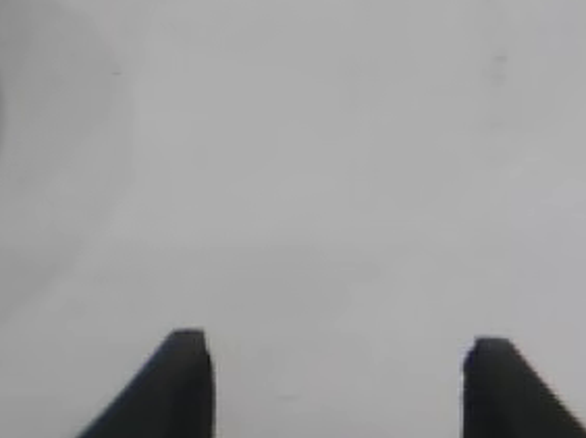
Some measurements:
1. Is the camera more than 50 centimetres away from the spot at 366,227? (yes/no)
no
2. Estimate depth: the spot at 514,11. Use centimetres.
46.1 centimetres
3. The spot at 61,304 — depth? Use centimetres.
38.4 centimetres
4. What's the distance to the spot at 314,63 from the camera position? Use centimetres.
44.8 centimetres
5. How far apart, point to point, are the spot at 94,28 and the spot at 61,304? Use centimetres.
14.2 centimetres
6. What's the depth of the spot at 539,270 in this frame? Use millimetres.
380 millimetres
